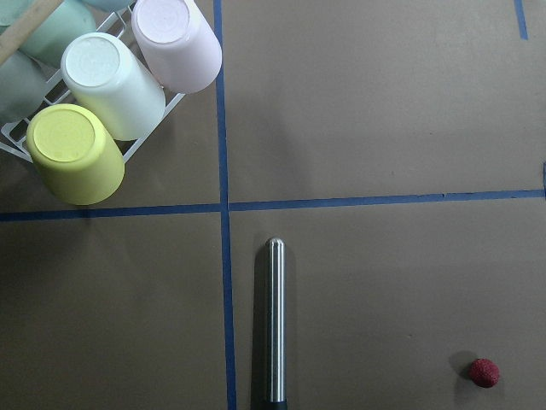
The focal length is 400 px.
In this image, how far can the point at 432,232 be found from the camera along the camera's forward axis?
0.475 meters

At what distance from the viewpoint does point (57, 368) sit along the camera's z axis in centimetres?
42.9

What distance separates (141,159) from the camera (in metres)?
0.469

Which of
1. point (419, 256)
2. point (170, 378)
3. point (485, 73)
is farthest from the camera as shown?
point (485, 73)

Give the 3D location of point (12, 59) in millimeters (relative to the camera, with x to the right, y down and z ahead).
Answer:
(-230, -131, 348)

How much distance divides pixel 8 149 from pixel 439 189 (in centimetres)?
47.3

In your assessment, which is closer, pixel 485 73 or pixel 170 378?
pixel 170 378

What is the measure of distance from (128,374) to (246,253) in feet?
0.602

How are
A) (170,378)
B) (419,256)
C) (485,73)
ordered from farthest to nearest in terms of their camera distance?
(485,73) > (419,256) > (170,378)

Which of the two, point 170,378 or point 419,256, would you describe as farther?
point 419,256

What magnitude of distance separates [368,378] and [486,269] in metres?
0.191

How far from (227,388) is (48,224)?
27.3cm

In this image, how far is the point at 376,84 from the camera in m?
0.498

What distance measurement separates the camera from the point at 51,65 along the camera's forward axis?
392 millimetres

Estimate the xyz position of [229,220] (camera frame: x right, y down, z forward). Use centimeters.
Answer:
(-5.1, 1.6, 46.4)

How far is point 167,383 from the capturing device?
1.421 feet

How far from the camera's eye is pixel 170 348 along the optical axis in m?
0.439

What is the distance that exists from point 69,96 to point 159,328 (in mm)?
293

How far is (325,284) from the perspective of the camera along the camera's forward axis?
1.505ft

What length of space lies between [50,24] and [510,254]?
0.543m

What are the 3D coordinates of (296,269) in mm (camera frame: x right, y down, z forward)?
(27, 72, 459)

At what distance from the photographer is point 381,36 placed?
1.669ft

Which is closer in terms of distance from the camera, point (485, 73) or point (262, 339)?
point (262, 339)
